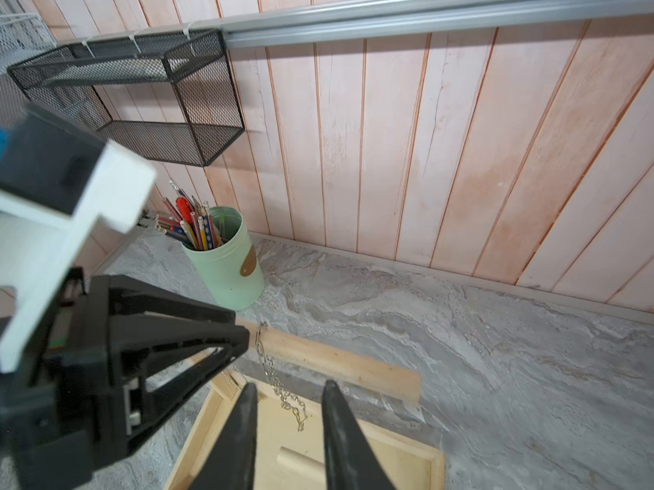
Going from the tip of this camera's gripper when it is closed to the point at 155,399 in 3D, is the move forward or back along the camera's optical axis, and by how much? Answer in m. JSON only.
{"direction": "forward", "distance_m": 0.037}

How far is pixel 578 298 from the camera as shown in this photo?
48.5cm

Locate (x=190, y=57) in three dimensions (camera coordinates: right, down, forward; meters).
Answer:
(-0.165, -0.211, 0.308)

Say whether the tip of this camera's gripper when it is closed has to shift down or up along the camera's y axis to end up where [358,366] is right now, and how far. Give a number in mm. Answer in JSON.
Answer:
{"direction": "down", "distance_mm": 30}

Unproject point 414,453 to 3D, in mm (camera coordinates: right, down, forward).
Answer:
(103, 237, 354)

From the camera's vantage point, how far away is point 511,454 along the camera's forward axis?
0.365 m

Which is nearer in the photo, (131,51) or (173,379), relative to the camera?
(173,379)

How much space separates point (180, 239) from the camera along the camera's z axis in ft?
1.263

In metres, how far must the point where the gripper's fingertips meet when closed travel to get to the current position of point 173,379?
0.095

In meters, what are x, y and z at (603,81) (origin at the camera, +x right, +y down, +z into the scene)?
(0.273, -0.153, 0.312)

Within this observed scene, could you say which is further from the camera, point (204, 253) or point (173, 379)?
point (204, 253)

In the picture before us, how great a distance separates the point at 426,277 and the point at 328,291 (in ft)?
0.600

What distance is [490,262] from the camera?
1.623ft

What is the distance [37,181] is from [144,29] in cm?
46.3

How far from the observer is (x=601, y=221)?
40.1cm

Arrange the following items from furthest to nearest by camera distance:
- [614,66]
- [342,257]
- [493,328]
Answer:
[342,257] → [493,328] → [614,66]

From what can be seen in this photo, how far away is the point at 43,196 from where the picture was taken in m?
0.096

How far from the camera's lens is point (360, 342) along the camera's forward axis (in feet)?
1.519

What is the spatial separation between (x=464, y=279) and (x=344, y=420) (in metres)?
0.510

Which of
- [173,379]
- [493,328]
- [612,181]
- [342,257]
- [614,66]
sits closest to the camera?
[173,379]

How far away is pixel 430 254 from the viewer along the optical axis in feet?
1.723

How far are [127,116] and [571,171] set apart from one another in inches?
30.06

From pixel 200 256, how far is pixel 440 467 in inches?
15.44

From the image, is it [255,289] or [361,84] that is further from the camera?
[255,289]

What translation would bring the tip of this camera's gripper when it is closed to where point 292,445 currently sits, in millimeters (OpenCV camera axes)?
(-37, 204, 277)

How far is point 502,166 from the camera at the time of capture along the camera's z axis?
392 millimetres

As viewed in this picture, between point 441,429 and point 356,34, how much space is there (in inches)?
18.48
